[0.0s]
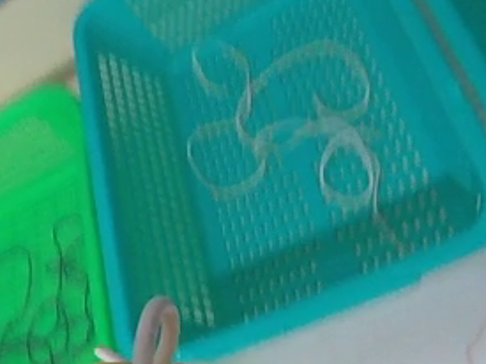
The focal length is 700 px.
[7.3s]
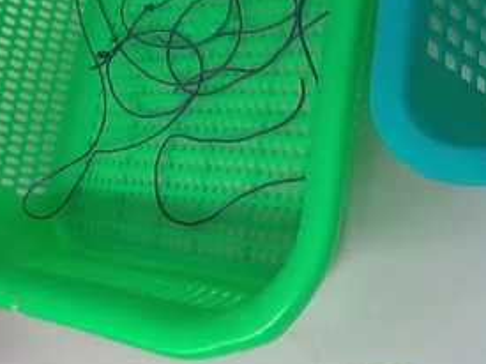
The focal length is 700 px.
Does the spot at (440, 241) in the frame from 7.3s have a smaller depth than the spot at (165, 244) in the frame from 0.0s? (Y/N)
Y
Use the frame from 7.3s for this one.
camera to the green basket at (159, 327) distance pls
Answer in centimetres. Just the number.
29.0
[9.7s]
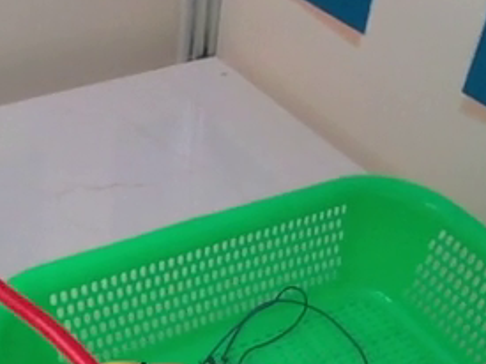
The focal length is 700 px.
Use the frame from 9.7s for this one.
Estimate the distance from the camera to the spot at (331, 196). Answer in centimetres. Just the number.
54.8
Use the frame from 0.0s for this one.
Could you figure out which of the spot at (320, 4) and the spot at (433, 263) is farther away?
spot at (320, 4)
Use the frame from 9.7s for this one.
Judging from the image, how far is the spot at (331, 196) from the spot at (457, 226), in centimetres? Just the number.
9.3
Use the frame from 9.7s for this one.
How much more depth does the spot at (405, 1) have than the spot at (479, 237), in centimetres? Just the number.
12.8
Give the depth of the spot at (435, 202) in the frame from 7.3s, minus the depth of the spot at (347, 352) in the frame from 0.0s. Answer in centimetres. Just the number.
-15.4
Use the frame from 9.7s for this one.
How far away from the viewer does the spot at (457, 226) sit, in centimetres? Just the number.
54.3
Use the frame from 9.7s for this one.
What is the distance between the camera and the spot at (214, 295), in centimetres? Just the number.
52.3
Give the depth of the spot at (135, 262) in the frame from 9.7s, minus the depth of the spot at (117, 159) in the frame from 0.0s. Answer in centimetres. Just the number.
-8.1
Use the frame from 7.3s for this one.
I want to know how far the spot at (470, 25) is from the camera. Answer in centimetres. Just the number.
29.4
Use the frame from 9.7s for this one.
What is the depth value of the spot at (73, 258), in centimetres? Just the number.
45.3
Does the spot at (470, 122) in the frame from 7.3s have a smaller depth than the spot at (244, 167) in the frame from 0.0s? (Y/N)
Y
